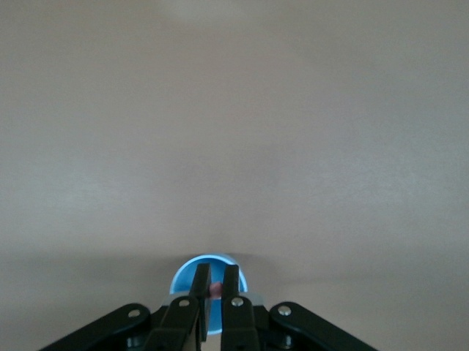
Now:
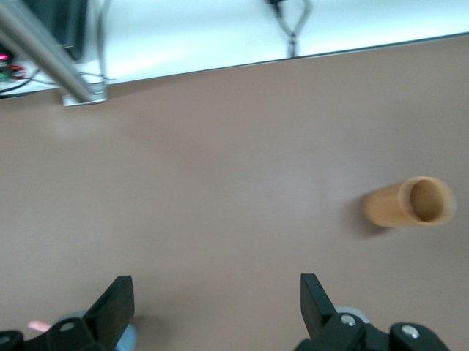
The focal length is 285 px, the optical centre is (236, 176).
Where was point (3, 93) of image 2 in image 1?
out of view
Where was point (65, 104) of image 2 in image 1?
out of view
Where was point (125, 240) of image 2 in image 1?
[253, 160]
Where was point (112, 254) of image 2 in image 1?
[234, 174]
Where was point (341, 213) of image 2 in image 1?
out of view
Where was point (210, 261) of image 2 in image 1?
[364, 206]
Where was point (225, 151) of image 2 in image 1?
[398, 65]
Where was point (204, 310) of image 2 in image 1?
[349, 269]
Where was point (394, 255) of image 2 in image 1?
out of view
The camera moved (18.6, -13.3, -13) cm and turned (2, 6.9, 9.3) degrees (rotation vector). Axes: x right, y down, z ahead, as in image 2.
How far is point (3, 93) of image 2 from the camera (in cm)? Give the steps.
In image 1: out of view, so can't triangulate
Estimated depth ≈ 58.5 cm
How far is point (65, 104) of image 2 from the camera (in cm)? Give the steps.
In image 1: out of view, so can't triangulate
Estimated depth ≈ 58.7 cm
